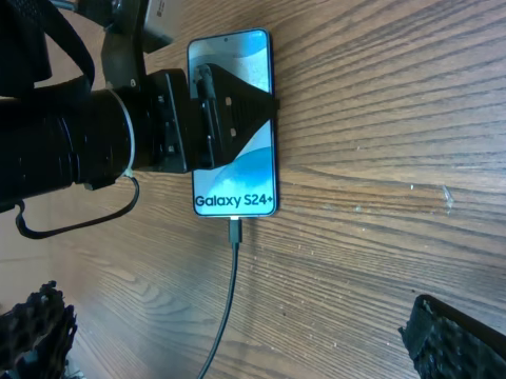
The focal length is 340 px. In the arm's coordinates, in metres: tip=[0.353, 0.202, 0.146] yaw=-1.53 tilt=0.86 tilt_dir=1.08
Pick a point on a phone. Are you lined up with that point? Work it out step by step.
Phone: at (233, 188)
Going straight down, the gripper lands at: (430, 240)
Offset right in the picture ≈ -0.150 m
Offset up in the picture ≈ 0.026 m
Picture right, in the arm's axes = (cos(yaw), sin(yaw)) = (cos(-1.53), sin(-1.53)) = (0.041, -0.999)
Picture up, in the arm's axes = (-sin(yaw), cos(yaw)) = (0.999, 0.041)
Move = offset right * picture right + offset up * picture up = -0.150 * (0.041, -0.999) + 0.026 * (0.999, 0.041) = (0.020, 0.151) m
Goal = tip + move = (0.353, 0.202) + (0.020, 0.151) = (0.373, 0.353) m
Distance to move = sqrt(0.020^2 + 0.151^2) = 0.152 m
Lined up (within 0.02 m)? 0.152 >= 0.02, so no
